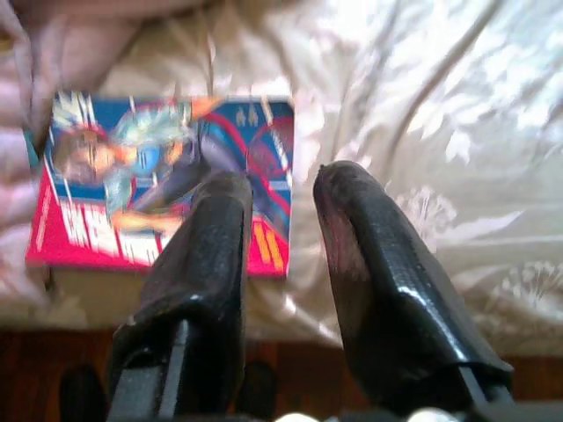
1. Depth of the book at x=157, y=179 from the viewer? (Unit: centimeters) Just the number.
29.3
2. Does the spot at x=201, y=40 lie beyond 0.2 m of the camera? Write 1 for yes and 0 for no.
1
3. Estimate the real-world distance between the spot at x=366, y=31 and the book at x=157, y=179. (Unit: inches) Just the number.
9.5
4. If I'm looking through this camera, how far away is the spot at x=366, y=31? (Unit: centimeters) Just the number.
33.9
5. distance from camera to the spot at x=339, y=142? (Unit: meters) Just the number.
0.309
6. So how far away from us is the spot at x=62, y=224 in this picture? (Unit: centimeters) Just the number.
28.4
